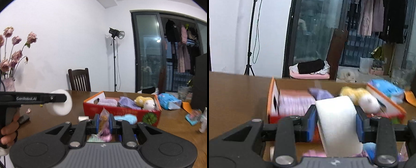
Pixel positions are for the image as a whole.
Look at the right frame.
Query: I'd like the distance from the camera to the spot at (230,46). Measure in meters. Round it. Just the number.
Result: 1.6
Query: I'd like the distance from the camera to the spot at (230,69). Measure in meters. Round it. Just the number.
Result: 1.7
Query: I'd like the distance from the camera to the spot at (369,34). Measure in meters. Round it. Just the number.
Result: 3.0
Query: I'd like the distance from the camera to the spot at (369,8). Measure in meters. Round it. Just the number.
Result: 2.9
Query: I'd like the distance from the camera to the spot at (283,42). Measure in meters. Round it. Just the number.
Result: 1.9
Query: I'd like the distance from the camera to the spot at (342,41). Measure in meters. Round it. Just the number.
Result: 1.7
